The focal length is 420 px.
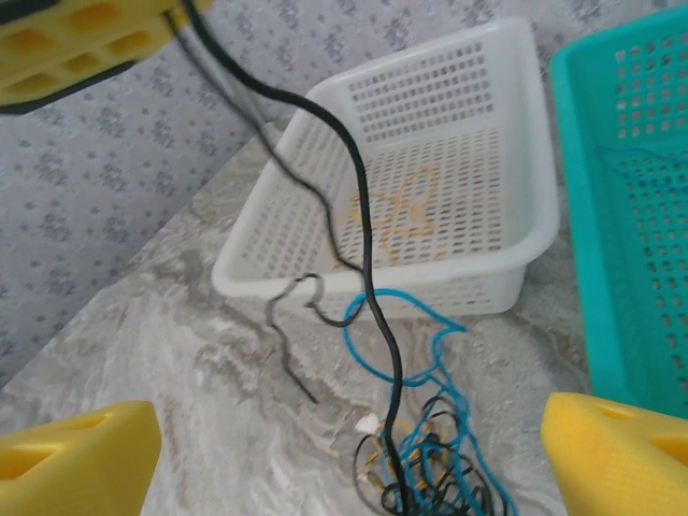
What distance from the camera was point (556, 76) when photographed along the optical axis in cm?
33.2

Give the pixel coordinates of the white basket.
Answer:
(473, 284)

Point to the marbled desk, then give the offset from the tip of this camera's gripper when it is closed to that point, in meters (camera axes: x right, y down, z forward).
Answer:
(195, 367), offset (-0.159, 0.079, 0.348)

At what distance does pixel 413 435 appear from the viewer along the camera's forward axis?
0.297 m

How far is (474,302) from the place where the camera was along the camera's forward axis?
1.014 ft

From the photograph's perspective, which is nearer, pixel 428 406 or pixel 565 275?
pixel 428 406

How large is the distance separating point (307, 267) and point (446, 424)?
0.207m

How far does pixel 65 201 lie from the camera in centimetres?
63.6

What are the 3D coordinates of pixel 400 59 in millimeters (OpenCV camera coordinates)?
(65, -235, 493)

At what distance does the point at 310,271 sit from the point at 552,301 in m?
0.225

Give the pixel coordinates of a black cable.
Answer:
(366, 215)

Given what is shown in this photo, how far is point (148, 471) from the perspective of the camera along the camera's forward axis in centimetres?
9.1

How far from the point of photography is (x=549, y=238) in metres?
0.233

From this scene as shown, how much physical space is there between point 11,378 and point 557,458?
0.779 meters

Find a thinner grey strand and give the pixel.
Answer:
(285, 347)

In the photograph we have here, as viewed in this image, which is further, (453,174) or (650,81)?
(453,174)

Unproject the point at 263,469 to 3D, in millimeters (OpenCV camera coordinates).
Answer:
(-64, 166, 329)

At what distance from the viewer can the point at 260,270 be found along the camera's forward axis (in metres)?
0.382

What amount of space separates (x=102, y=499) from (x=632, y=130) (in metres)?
0.458

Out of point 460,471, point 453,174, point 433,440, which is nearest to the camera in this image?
point 460,471

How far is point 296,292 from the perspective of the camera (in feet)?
0.960
